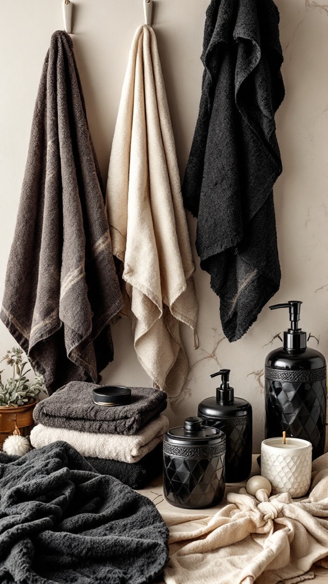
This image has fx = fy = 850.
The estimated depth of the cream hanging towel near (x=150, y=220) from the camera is 139.2 centimeters.
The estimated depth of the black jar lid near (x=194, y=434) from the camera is 116.5 centimeters.
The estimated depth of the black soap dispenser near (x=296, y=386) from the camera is 128.1 centimeters.
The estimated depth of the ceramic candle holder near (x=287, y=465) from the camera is 119.7 centimeters.
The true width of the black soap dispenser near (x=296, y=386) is 9.3 centimeters.
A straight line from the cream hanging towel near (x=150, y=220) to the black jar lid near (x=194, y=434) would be 39.2 centimeters long.
